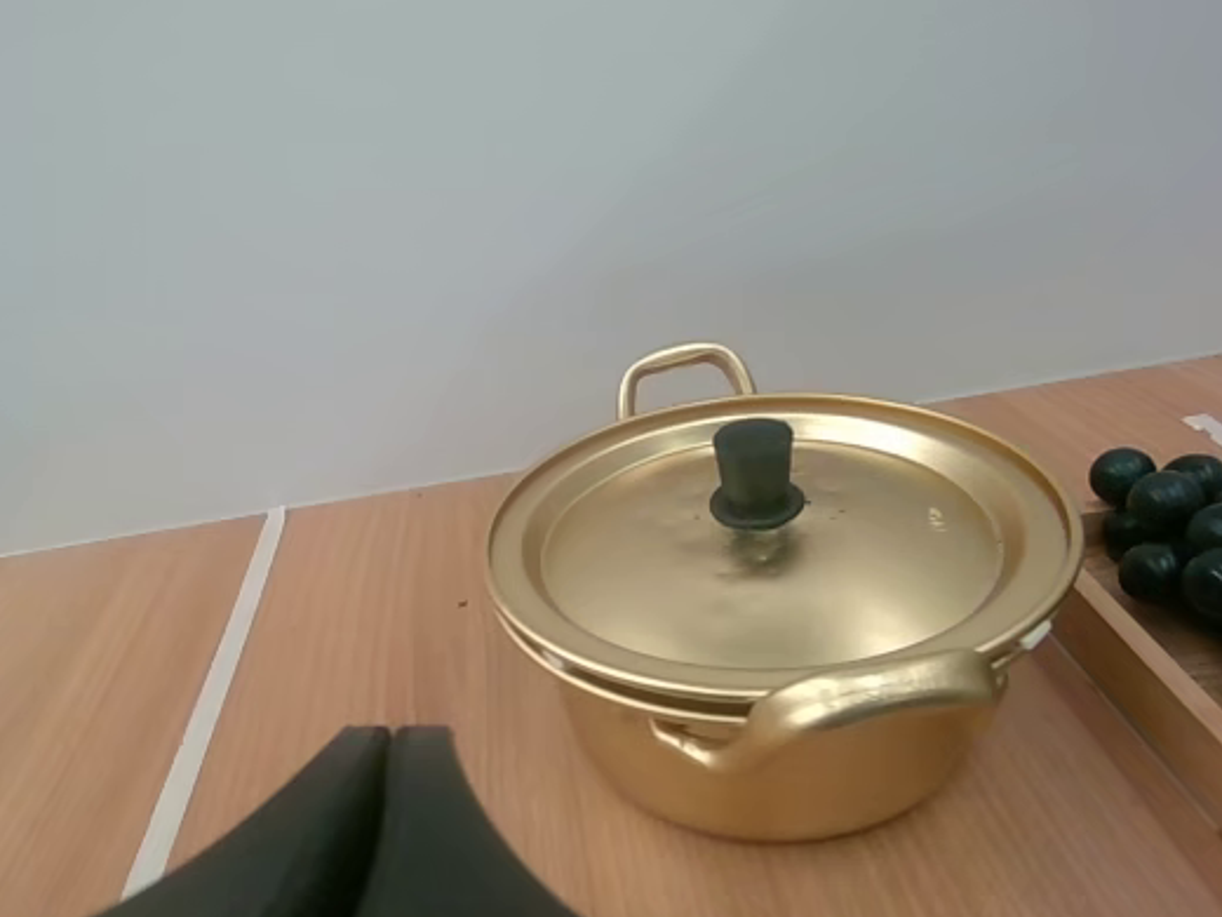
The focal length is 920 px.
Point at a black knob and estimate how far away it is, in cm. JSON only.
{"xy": [753, 473], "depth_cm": 26.1}
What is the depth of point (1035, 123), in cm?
40.5
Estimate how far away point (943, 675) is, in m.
0.19
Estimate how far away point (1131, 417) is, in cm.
42.4
